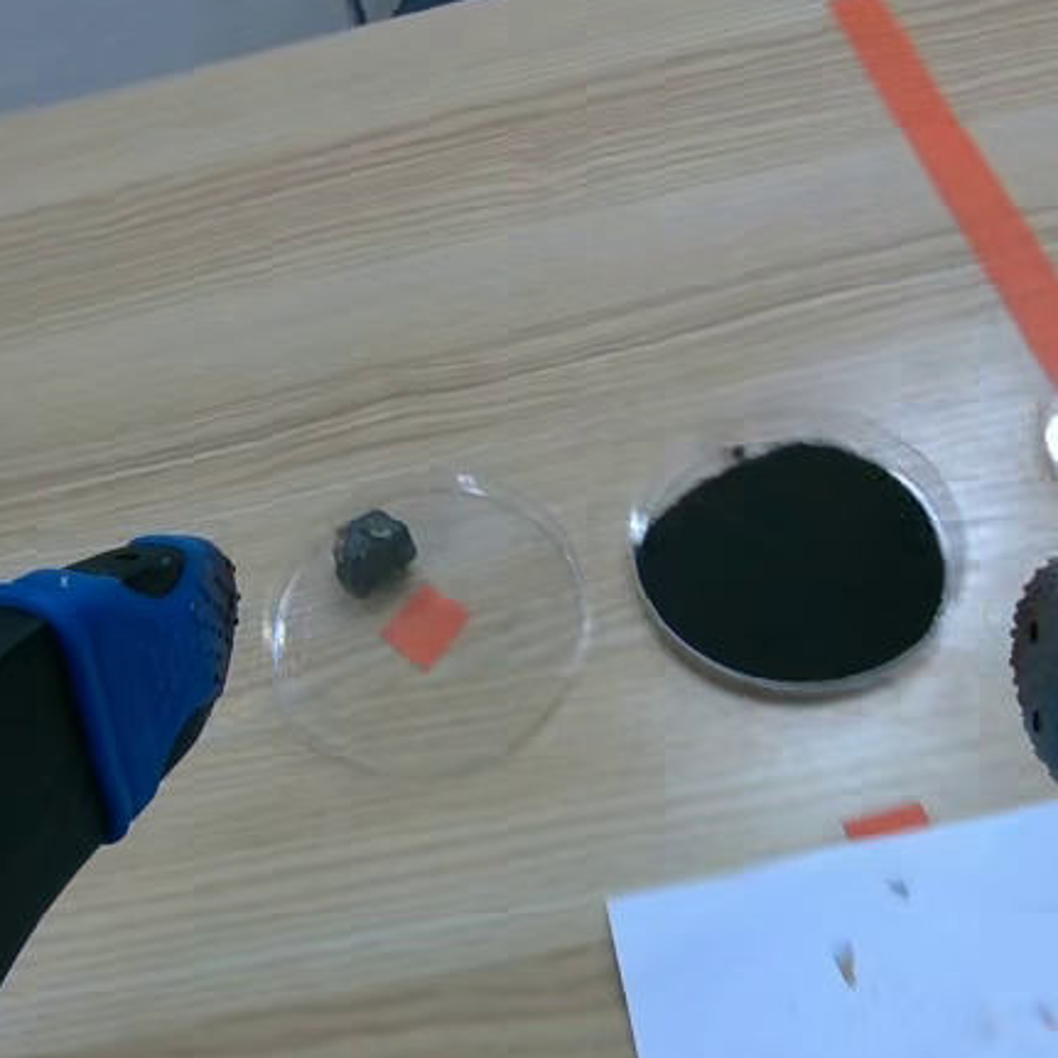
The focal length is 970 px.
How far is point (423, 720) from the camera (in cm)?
26.8
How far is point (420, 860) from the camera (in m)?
0.249
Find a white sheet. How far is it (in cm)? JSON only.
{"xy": [951, 978], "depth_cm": 21.7}
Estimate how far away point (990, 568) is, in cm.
26.5
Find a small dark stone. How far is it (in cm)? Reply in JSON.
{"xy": [374, 553], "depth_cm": 28.0}
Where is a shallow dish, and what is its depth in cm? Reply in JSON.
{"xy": [521, 661], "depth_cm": 27.2}
